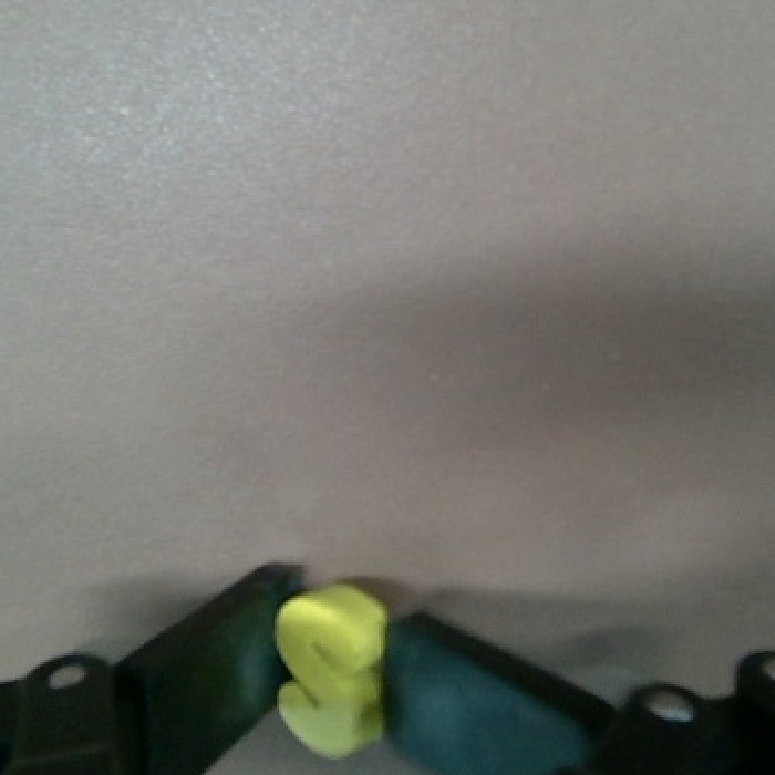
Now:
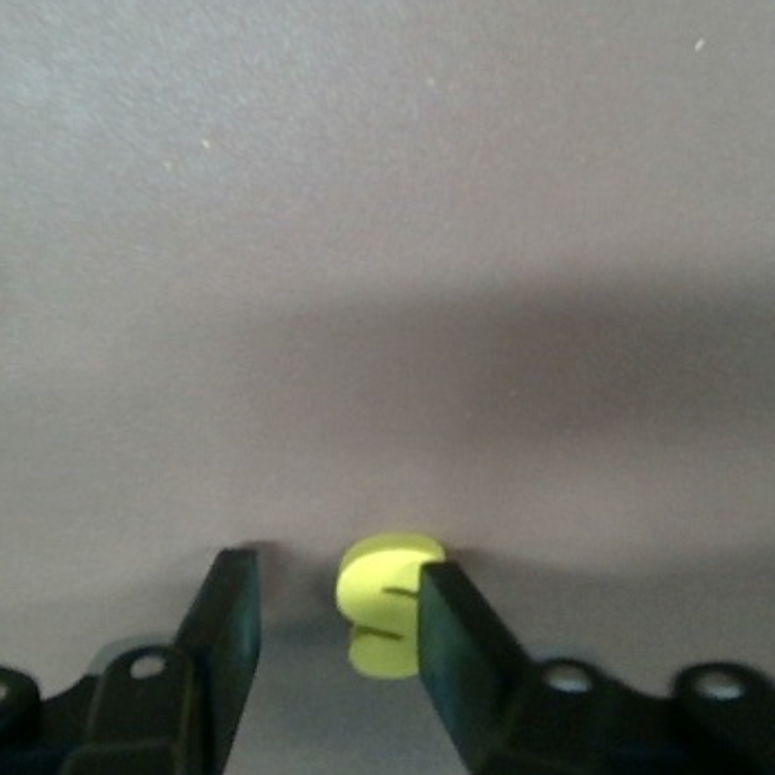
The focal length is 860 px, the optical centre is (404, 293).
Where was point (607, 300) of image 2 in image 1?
[573, 242]
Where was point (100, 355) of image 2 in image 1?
[43, 351]
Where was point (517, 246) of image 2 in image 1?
[468, 194]
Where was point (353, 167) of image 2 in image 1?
[285, 125]
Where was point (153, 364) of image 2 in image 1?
[98, 355]
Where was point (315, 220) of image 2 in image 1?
[251, 186]
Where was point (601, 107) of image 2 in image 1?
[545, 33]
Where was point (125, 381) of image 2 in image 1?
[71, 377]
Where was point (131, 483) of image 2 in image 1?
[89, 484]
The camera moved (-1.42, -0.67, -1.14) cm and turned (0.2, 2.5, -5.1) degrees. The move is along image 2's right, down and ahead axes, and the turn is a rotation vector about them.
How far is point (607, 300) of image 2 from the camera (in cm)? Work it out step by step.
Same point in image 1: (573, 242)
Lens distortion: small
With the camera's turn undone = (573, 242) rotated by (-0.2, -2.5, 5.1) degrees = (538, 259)
Shift in x = 538 - 607 = -69 px
Pixels from centre = 538 - 404 = 134 px
Depth = (focal length · move right - pixels from centre · move ahead) / shift = (860 · (-1.42) - 134 · (-1.14)) / (-69) = (-1221.2 - (-152.76)) / (-69) = -1068.44 / (-69) = 15.5 cm
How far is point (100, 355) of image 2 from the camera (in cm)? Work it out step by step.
Same point in image 1: (43, 351)
Lens distortion: small
With the camera's turn undone = (43, 351) rotated by (-0.2, -2.5, 5.1) degrees = (-6, 321)
Shift in x = -6 - 100 = -106 px
Pixels from centre = -6 - 404 = -410 px
Depth = (focal length · move right - pixels from centre · move ahead) / shift = (860 · (-1.42) - (-410) · (-1.14)) / (-106) = (-1221.2 - 467.4) / (-106) = -1688.6 / (-106) = 15.9 cm
